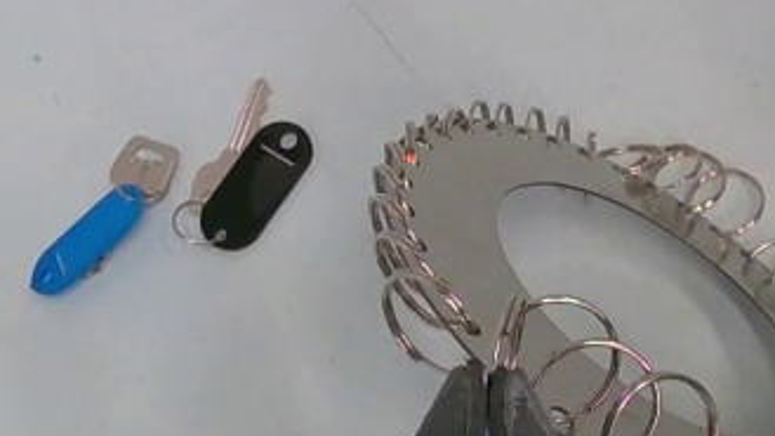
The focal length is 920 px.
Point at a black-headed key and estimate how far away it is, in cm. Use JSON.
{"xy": [255, 182], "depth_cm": 30.6}
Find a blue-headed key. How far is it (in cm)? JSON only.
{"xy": [93, 232], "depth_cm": 30.7}
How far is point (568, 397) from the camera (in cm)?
19.8
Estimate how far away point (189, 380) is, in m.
0.293
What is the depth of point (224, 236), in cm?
30.3
